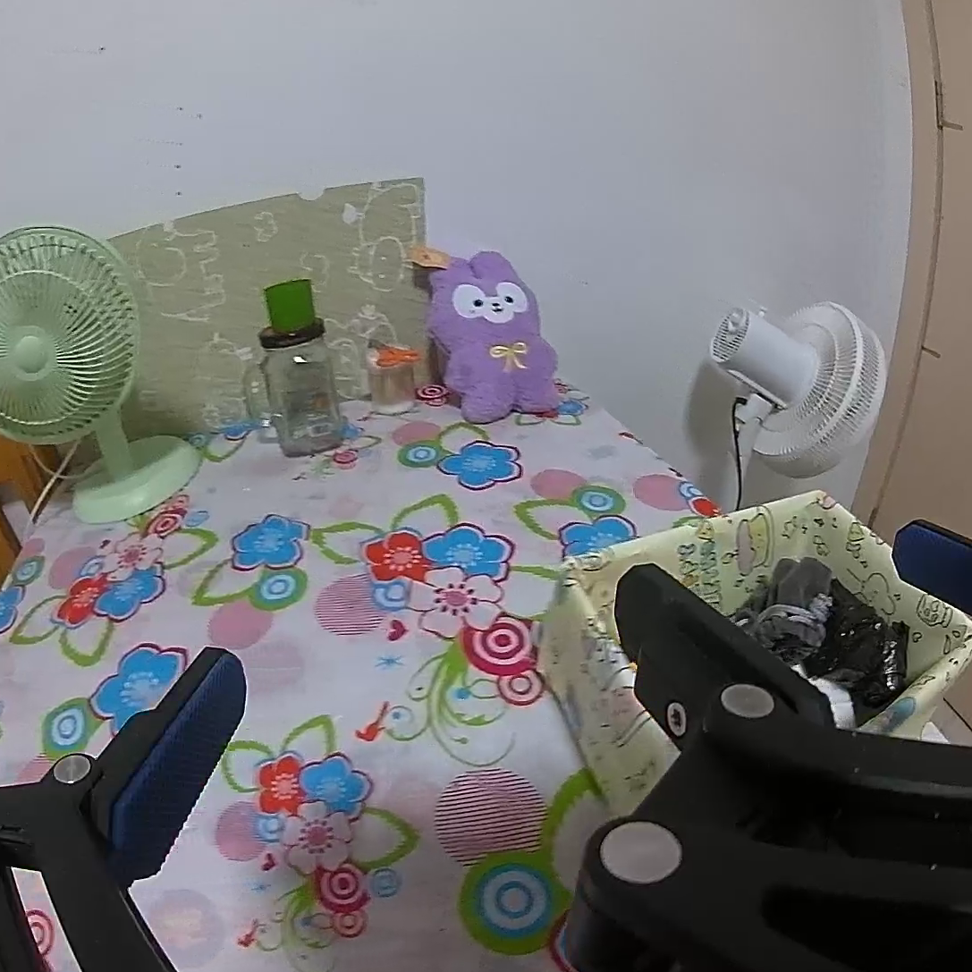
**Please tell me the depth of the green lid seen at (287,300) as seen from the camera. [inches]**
Around 20.2 in

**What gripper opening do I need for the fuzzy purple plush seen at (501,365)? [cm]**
Around 11.9 cm

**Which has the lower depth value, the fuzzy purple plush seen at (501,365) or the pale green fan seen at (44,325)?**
The pale green fan

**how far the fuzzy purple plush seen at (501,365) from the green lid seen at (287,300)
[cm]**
Around 24.4 cm

